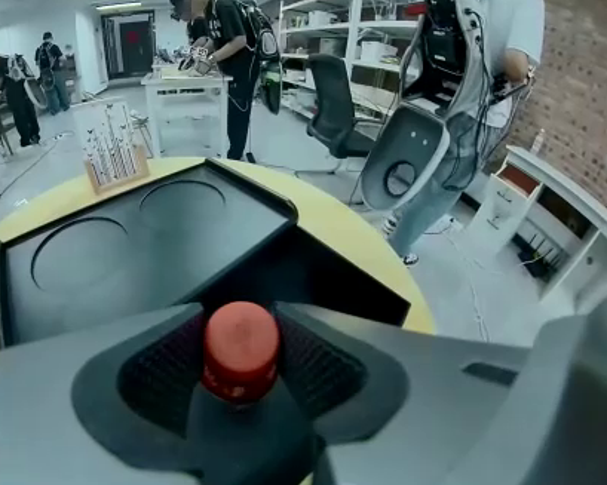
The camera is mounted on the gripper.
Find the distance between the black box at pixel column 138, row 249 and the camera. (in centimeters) 14.1 centimeters
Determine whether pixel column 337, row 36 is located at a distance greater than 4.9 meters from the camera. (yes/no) no
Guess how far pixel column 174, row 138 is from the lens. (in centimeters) 200.6 centimeters
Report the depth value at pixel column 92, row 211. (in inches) 5.8 inches
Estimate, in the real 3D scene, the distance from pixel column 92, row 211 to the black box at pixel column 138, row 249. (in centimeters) 7.5 centimeters
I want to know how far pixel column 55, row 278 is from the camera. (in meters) 0.099 meters
